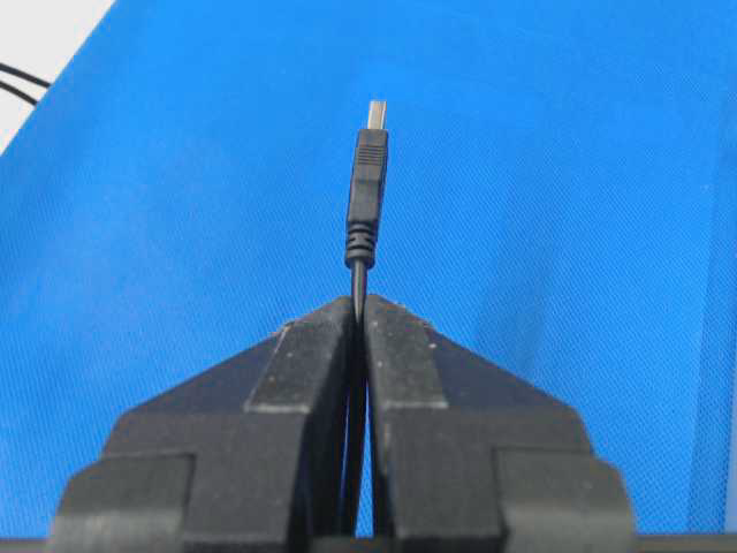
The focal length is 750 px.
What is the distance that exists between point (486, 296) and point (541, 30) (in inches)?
4.90

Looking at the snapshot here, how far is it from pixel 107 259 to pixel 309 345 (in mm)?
151

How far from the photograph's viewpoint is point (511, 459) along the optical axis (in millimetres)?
73

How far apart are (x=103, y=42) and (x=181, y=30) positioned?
0.031 metres

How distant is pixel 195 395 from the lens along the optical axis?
0.088 meters

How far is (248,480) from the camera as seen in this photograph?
7.0 cm

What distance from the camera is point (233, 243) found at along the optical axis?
0.247 m

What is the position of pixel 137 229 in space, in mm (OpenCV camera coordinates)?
(-76, -19, 251)

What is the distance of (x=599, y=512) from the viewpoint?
6.6 cm

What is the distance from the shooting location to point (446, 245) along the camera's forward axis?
0.803ft

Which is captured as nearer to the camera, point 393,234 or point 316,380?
point 316,380

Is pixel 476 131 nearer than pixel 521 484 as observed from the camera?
No

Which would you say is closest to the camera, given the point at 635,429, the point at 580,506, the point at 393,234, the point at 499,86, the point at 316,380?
the point at 580,506

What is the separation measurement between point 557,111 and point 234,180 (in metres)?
0.119

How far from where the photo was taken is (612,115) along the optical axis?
0.888 feet

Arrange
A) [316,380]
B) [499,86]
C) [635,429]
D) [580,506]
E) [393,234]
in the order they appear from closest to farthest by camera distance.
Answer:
1. [580,506]
2. [316,380]
3. [635,429]
4. [393,234]
5. [499,86]

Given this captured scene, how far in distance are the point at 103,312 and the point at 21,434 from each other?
0.043 metres

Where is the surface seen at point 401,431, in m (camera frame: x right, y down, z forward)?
(0.004, 0.015, 0.078)

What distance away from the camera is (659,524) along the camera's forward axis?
0.655ft

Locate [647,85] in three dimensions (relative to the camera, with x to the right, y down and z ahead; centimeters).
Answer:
(10.5, -7.5, 27.8)

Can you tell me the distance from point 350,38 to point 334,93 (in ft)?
0.099

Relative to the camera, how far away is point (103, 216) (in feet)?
0.834
